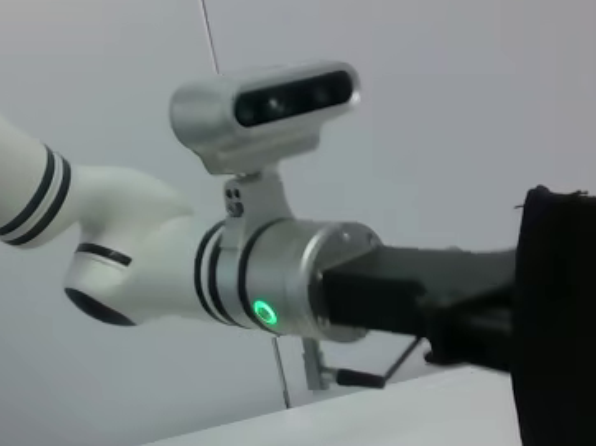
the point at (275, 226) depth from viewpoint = 532 mm
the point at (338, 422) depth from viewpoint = 817 mm
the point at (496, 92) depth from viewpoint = 878 mm
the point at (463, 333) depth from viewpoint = 446 mm
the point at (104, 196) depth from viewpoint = 583 mm
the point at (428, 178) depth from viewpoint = 873 mm
